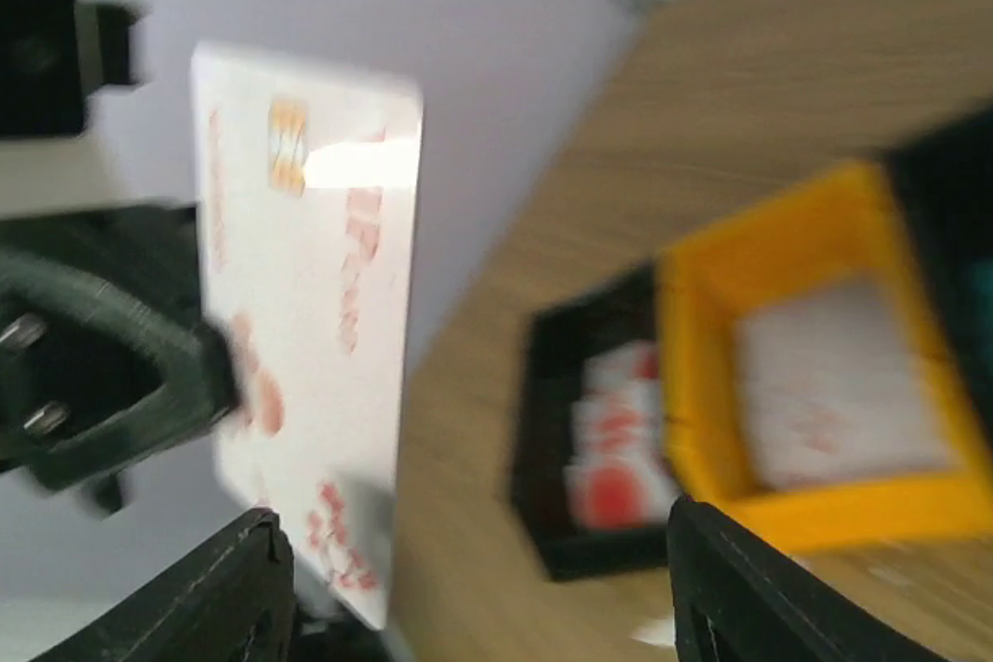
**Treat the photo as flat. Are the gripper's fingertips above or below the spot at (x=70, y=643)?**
above

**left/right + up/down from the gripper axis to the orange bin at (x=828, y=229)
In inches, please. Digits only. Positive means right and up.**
(7.7, -1.5)

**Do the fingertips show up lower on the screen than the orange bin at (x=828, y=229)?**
yes

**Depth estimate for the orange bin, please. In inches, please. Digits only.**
13.9

